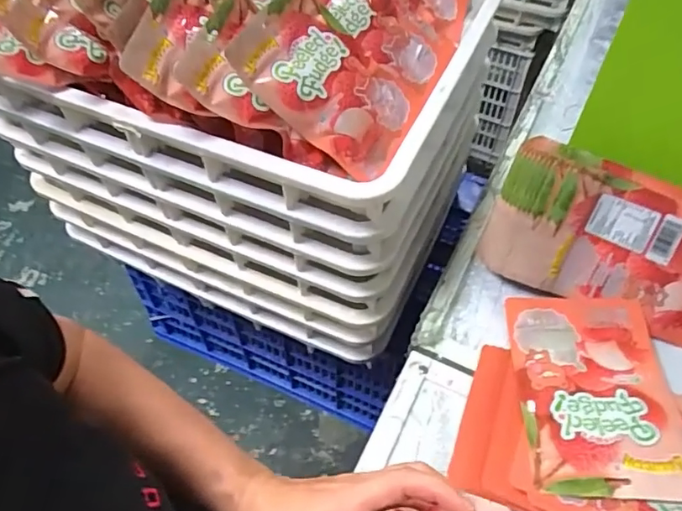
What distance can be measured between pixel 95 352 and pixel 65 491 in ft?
0.503

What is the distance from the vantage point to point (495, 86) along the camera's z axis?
59.03 inches

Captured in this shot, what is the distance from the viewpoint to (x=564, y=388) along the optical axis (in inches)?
22.06

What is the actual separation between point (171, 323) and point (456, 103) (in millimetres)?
883

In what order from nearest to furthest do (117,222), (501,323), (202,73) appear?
(202,73), (501,323), (117,222)

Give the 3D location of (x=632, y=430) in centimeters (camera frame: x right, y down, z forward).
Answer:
(28.7, 17.1, 52.0)

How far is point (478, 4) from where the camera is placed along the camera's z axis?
29.40 inches

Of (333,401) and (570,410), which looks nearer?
(570,410)

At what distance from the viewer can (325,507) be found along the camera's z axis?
372 millimetres

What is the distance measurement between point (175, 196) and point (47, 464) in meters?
0.417

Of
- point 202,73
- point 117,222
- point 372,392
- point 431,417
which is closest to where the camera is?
point 202,73

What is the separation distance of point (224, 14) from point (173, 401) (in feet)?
1.322

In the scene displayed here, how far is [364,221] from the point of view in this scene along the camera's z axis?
0.575 meters

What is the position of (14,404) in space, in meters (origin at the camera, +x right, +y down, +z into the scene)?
(-0.179, 0.082, 0.301)

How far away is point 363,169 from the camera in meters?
0.577

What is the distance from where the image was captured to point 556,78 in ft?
3.024

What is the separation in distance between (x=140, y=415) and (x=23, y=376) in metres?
0.136

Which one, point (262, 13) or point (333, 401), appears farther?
point (333, 401)

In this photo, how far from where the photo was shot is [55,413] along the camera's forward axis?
30.9 cm

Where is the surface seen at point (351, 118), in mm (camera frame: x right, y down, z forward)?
(11, -149, 560)

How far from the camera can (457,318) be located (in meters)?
0.648

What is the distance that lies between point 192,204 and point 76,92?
0.182 m
